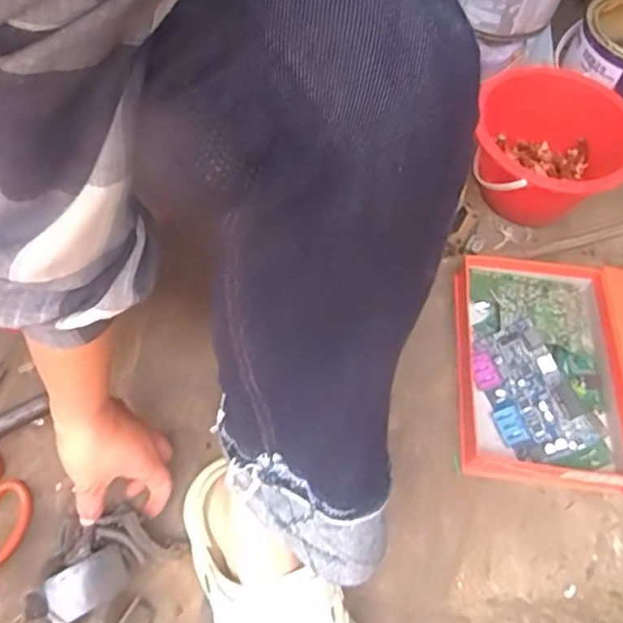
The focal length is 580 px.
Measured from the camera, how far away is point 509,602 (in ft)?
1.863

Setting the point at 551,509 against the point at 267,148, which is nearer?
the point at 267,148

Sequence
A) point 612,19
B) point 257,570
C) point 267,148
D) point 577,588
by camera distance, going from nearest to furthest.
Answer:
point 267,148 → point 257,570 → point 577,588 → point 612,19

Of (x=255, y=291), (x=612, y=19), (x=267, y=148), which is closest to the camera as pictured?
(x=267, y=148)

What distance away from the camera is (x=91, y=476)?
19.82 inches

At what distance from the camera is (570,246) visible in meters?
0.710

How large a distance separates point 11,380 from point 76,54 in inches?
21.02

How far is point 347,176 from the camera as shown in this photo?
7.88 inches

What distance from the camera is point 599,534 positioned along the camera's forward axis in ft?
1.939

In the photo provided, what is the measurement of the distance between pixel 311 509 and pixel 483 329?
0.359 m

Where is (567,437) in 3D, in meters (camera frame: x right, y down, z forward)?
(0.240, 0.105, 0.591)

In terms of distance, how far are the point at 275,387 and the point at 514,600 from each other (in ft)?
1.189

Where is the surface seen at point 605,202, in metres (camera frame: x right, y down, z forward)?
(0.369, -0.143, 0.718)

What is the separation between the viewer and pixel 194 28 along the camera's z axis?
0.206m

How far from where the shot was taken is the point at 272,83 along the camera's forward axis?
0.188 metres

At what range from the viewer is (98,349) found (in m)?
0.411

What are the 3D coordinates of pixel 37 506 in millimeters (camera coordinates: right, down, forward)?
(-252, 165, 599)

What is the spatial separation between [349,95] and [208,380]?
0.479 m

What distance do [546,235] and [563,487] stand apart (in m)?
0.282

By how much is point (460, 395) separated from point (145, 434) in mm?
303

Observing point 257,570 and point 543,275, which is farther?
point 543,275

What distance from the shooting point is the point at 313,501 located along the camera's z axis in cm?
36.8

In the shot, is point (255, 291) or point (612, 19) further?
point (612, 19)
